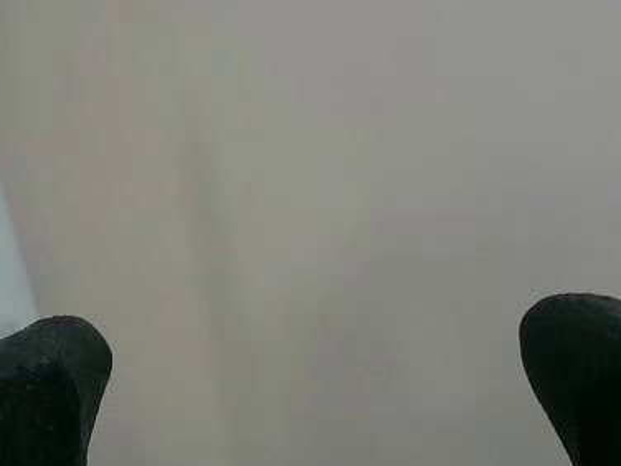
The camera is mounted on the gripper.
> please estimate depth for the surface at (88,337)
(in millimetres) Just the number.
91
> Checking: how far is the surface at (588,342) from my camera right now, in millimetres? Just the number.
87
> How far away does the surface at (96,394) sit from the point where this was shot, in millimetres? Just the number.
91
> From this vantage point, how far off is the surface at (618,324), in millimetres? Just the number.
83
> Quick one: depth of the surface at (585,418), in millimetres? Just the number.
86
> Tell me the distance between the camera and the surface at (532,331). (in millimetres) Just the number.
101
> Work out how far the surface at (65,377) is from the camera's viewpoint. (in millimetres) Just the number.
80
